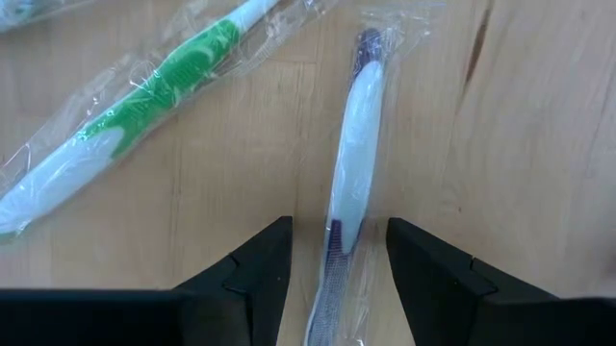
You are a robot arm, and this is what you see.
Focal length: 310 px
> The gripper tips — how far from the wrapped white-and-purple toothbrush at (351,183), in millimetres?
22 mm.
